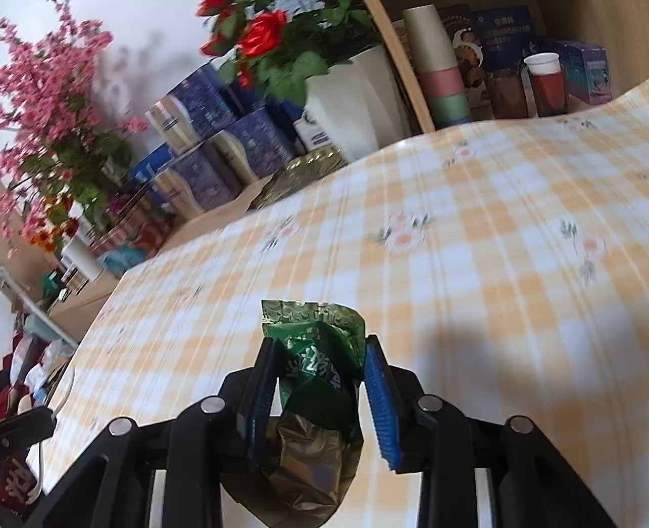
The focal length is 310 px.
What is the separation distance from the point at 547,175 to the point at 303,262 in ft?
0.959

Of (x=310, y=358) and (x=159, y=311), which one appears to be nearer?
(x=310, y=358)

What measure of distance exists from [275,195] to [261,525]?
0.579 metres

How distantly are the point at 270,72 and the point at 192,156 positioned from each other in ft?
1.310

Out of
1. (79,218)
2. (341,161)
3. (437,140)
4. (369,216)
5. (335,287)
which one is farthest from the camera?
(79,218)

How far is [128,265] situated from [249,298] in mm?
616

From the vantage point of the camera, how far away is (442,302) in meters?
0.224

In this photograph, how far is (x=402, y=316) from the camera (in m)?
0.233

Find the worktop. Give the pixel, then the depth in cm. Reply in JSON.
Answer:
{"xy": [521, 275], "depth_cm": 20.3}

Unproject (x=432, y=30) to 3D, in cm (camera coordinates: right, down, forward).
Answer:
(15.7, -33.7, 33.5)

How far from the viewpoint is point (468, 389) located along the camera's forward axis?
0.166m

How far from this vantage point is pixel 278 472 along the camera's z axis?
8.3 centimetres

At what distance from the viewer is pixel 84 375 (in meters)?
0.410

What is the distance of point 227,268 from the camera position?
1.395 ft

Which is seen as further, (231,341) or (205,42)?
(205,42)

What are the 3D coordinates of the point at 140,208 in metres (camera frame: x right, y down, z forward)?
(-0.519, -0.160, 0.759)

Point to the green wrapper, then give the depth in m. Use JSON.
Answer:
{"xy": [314, 401], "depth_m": 0.102}

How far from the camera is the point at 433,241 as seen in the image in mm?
277

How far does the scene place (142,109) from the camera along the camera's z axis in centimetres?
81.4
